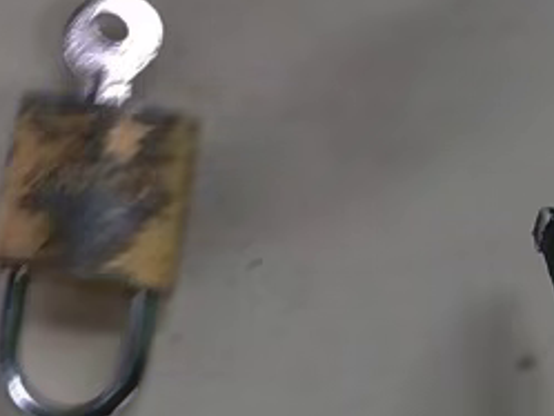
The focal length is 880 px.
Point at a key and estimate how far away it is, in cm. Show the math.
Location: (114, 47)
Edges: (70, 20), (145, 68)
Apparent size = sqrt((145 - 70)^2 + (68 - 20)^2) = 89 px
Physical size ≈ 1.2 cm
Distance from the camera = focal length * physical size / apparent size = 880 * 1.2 / 89 = 11.9 cm
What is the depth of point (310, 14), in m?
0.121
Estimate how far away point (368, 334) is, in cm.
11.0
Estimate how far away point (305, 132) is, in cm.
11.7
